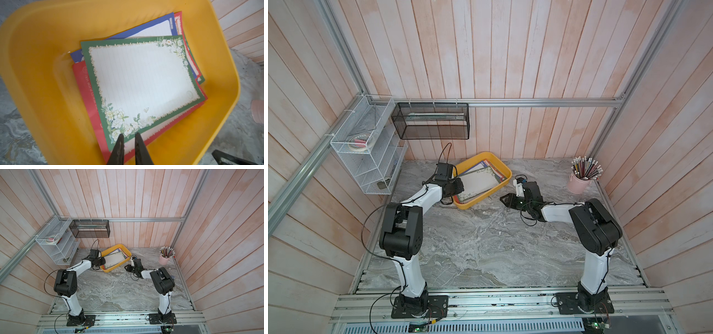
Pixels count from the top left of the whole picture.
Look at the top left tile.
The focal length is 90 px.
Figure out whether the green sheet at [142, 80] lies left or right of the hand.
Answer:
right
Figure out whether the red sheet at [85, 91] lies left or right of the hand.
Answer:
left
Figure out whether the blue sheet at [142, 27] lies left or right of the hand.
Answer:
right
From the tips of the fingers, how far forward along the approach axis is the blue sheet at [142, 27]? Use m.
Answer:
about 0.154 m
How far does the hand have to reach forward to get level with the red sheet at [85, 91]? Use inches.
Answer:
about 2.4 in
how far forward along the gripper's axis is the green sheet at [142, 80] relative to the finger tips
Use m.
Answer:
about 0.102 m
